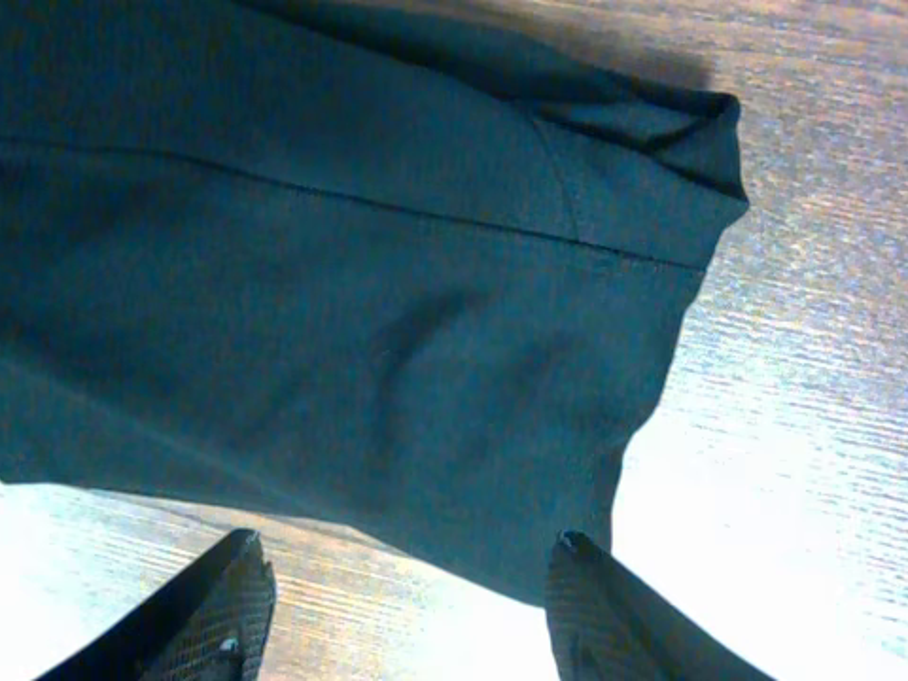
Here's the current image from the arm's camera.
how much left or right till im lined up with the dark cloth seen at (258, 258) Left 4.4 cm.
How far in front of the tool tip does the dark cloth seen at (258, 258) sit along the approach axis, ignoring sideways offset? About 10.2 cm.
